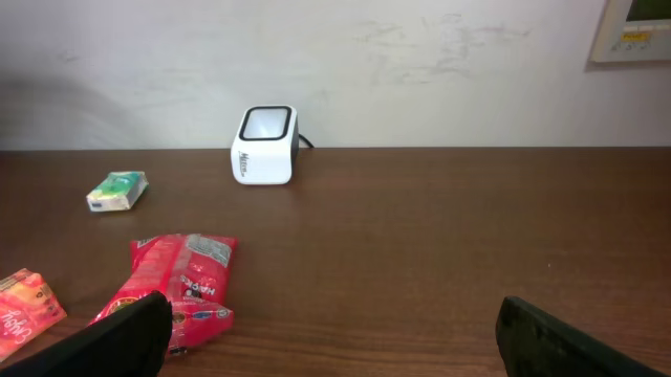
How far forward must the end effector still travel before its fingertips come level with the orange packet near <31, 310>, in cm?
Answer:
14.2
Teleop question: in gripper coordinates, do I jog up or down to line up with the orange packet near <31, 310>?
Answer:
down
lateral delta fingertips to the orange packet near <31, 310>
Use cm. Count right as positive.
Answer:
-25.4
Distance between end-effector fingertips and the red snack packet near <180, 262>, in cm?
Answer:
25.4
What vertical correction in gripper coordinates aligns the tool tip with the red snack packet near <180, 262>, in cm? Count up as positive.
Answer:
-11.8
